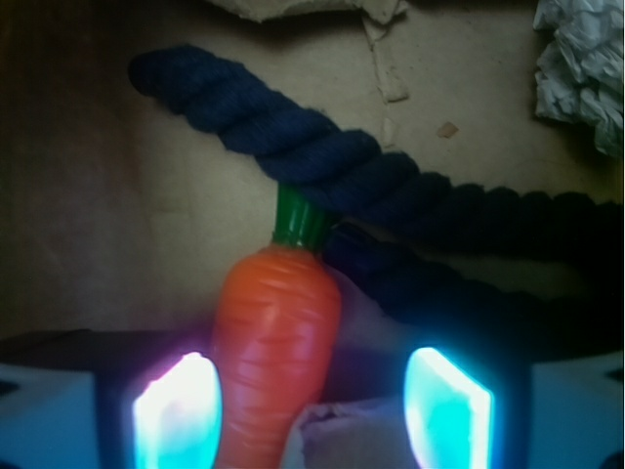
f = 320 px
distance camera to point (x=239, y=223):
11.2 centimeters
real distance point (x=331, y=91) to point (x=316, y=87):
0.5 centimeters
straight-line distance point (x=413, y=281) to point (x=226, y=116):
7.6 centimeters
estimated depth of point (x=331, y=91):
10.7 centimeters
point (x=316, y=87) depth value:
10.8 centimeters
point (x=607, y=165) z-depth:
9.3 centimeters
camera-to-point (x=413, y=281) distance:
9.6 centimeters
